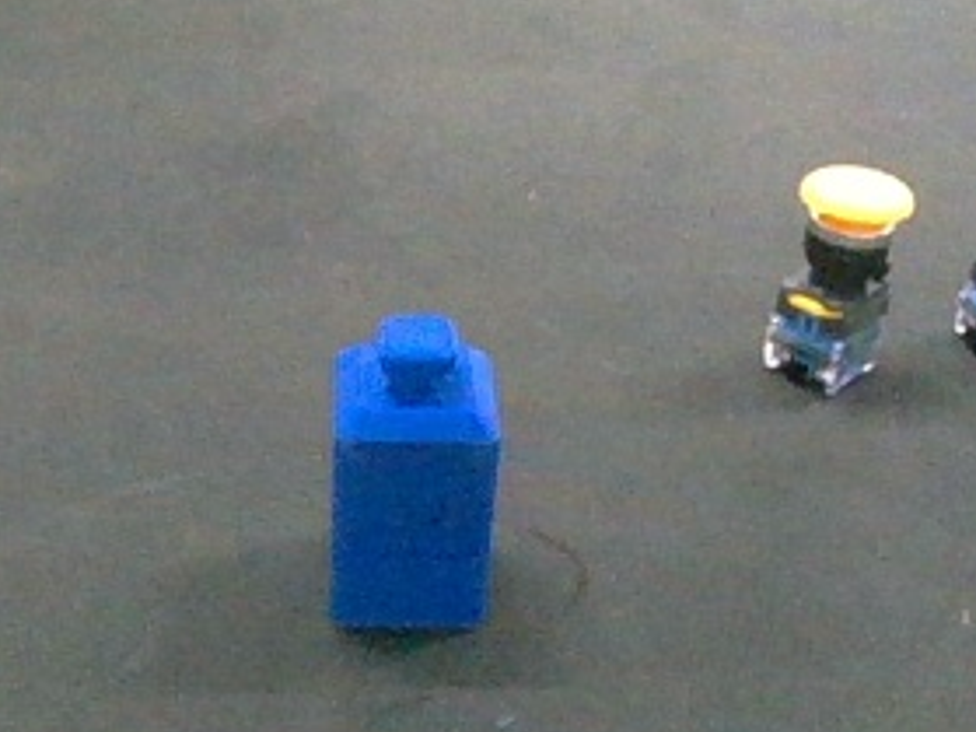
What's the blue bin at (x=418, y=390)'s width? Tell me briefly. Maybe 0.045 m.
